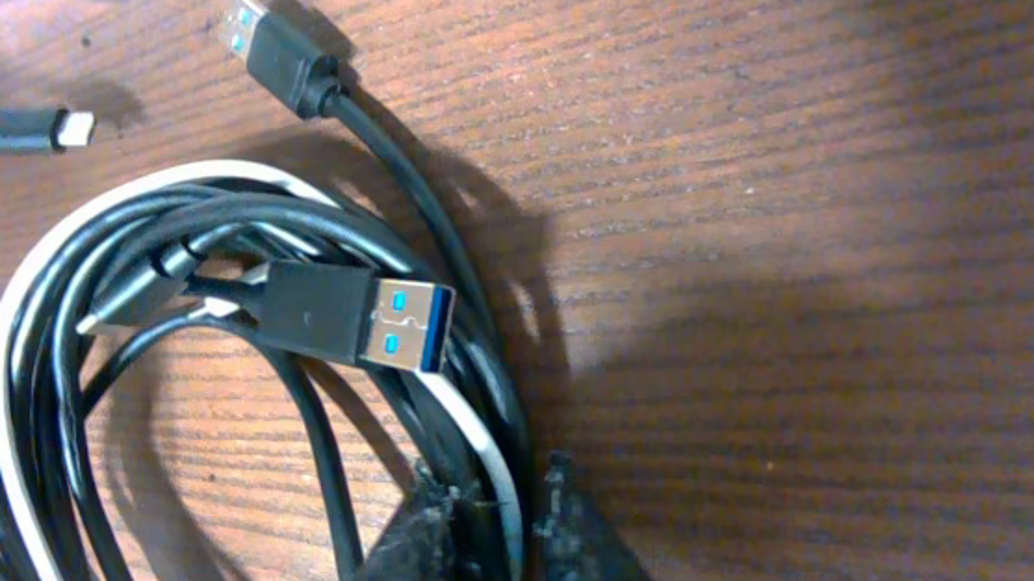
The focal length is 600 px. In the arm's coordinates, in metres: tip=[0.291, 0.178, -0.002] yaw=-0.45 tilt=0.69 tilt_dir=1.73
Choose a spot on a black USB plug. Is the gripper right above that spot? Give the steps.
Black USB plug: pixel (290, 65)
Going straight down, the gripper lands at: (479, 531)
Error right in the image ≈ -0.040 m
Error up in the image ≈ 0.085 m
Image right, in the arm's axes = (cos(yaw), sin(yaw)) = (cos(-0.45), sin(-0.45)) = (0.900, -0.435)
Image up, in the arm's axes = (-sin(yaw), cos(yaw)) = (0.435, 0.900)
Move = error right × image right + error up × image up = -0.040 × (0.900, -0.435) + 0.085 × (0.435, 0.900) = (0.001, 0.094) m
New position = tip + move = (0.291, 0.178) + (0.001, 0.094) = (0.292, 0.272) m
Distance to move = √(0.001² + 0.094²) = 0.094 m
Lined up (within 0.02 m)? 0.094 ≥ 0.02, so no
